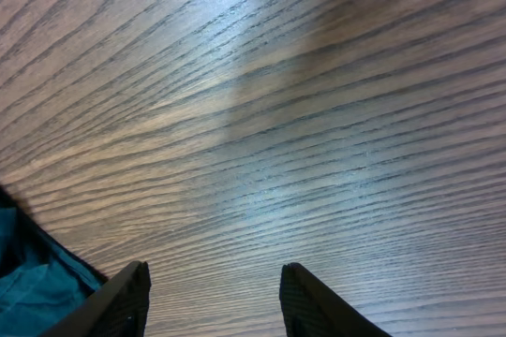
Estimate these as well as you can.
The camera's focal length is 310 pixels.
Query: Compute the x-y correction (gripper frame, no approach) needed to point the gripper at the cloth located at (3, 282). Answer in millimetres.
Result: 176 millimetres left, 121 millimetres down
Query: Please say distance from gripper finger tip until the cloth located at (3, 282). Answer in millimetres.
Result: 243 millimetres
